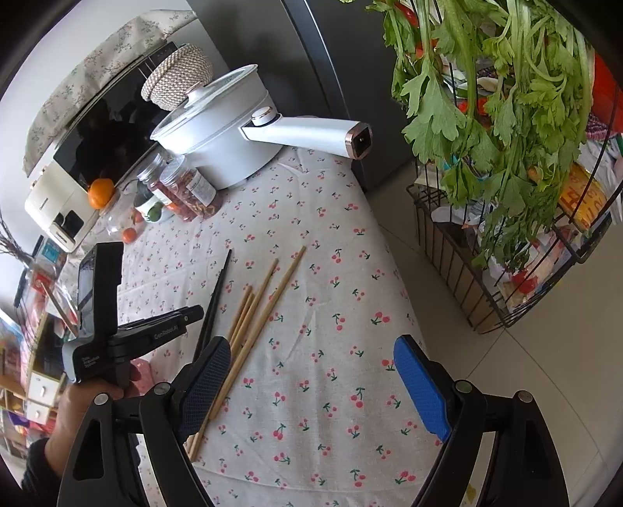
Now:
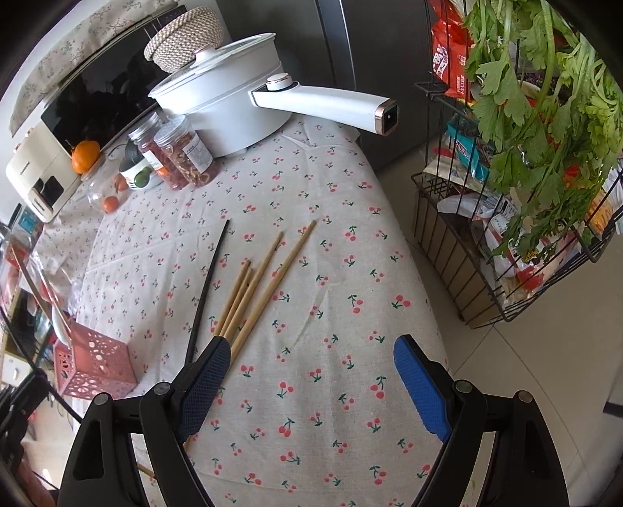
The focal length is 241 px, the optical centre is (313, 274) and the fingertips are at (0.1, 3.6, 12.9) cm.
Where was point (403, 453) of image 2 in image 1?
[382, 459]
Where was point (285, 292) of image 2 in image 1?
[280, 313]
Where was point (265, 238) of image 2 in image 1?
[263, 265]
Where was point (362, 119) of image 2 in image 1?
[335, 146]
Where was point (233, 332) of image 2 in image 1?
[237, 349]
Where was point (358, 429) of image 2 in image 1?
[340, 434]
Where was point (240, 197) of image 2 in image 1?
[241, 227]
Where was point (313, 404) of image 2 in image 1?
[302, 411]
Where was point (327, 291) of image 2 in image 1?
[315, 311]
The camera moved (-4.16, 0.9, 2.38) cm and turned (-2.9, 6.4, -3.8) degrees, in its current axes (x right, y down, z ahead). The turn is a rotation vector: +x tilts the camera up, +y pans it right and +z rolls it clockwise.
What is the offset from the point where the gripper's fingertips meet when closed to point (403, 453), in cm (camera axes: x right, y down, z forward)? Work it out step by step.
Match in image 1: (382, 459)
Lens distortion: too large to triangulate
Depth by eye ≈ 14.2 cm
Right of the camera ≈ 7.1 cm
Down from the camera ≈ 14.2 cm
Offset = (right, down, depth) - fingertips = (7.1, 14.2, 14.2) - (0.1, 3.6, 12.9) = (7.0, 10.6, 1.3) cm
Would closing now pinch that exact spot? no
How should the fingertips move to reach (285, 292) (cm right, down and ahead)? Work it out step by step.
Match in image 1: (280, 313)
Lens distortion: small
Without the rotation = (280, 313) rotated by (2.9, -6.4, 3.8) degrees = (250, 298)
Disparity in x = 250 - 285 = -35 px
Pixels from centre = 250 - 313 = -63 px
Depth = (focal length · move right - pixels from centre · move ahead) / disparity = (241 · (-4.16) - (-63) · 2.38) / (-35) = (-1002.56 - (-149.94)) / (-35) = -852.62 / (-35) = 24.4 cm
Right of the camera = (x - centre x) · depth / focal length = (285 - 313) · 24.4 / 241 = -2.8 cm
Down from the camera = (y - centre y) · depth / focal length = (292 - 274) · 24.4 / 241 = 1.8 cm
Offset = (right, down, depth) - fingertips = (-2.8, 1.8, 24.4) - (0.1, 3.6, 12.9) = (-2.9, -1.8, 11.5) cm
Would closing now pinch that exact spot? no
